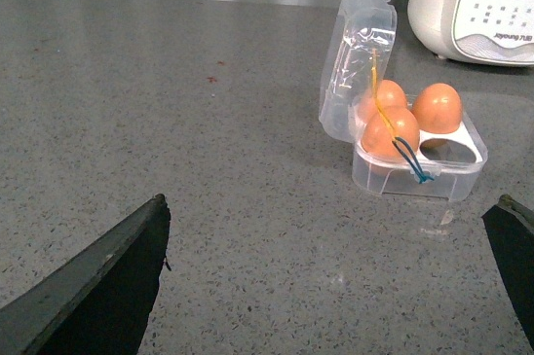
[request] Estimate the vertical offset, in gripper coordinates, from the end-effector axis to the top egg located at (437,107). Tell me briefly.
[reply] You'd move 7.1 cm down.
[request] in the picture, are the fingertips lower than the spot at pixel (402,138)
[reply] Yes.
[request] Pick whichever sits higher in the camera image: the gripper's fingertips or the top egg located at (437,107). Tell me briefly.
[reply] The top egg located at (437,107) is higher in the camera image.
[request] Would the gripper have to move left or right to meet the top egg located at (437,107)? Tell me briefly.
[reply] I'm going with right.
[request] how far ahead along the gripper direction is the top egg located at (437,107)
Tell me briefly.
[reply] 19.9 cm more.
